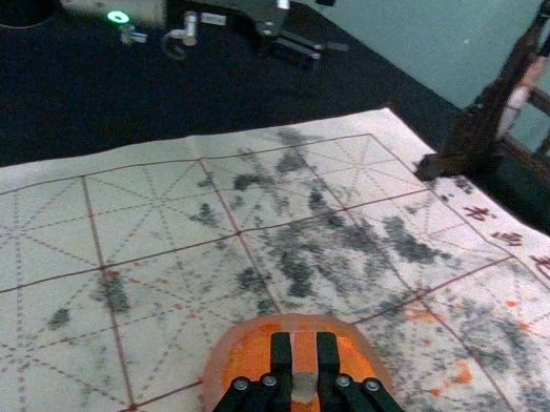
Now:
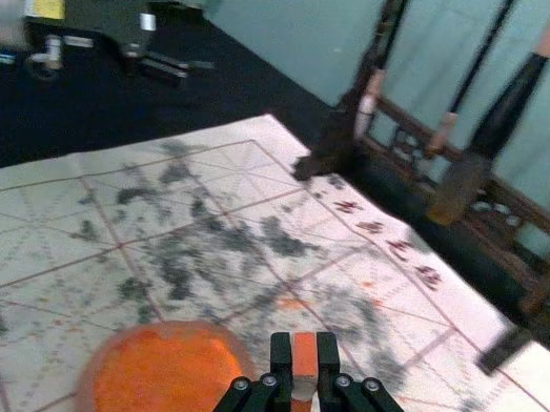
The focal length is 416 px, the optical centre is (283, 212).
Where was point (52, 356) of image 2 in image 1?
[172, 341]
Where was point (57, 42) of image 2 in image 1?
[194, 19]
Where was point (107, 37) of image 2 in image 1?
[242, 14]
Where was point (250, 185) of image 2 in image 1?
[370, 181]
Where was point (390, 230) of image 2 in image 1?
[532, 244]
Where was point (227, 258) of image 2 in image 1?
[349, 257]
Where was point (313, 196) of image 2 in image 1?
[440, 198]
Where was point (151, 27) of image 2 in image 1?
[286, 6]
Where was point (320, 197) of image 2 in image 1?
[447, 200]
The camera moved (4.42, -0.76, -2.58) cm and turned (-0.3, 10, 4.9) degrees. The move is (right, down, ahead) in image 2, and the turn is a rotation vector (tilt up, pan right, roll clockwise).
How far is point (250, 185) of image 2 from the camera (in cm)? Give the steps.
In image 1: (370, 181)
Lens distortion: small
Without the rotation = (370, 181) rotated by (0.3, -10, -4.9) degrees = (293, 175)
Disparity in x = 293 − 250 = 43 px
Pixels from centre = 293 − 283 = 10 px
Depth = (focal length × move right − pixels from centre × move ahead) ÷ disparity = (416 × 4.42 − 10 × (-2.58)) ÷ 43 = (1838.72 − (-25.8)) ÷ 43 = 1864.52 ÷ 43 = 43.4 cm
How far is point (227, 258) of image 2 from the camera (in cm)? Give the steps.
In image 1: (349, 257)
Lens distortion: small
Without the rotation = (349, 257) rotated by (0.3, -10, -4.9) degrees = (279, 252)
Disparity in x = 279 − 227 = 52 px
Pixels from centre = 279 − 283 = -4 px
Depth = (focal length × move right − pixels from centre × move ahead) ÷ disparity = (416 × 4.42 − (-4) × (-2.58)) ÷ 52 = (1838.72 − 10.32) ÷ 52 = 1828.4 ÷ 52 = 35.2 cm
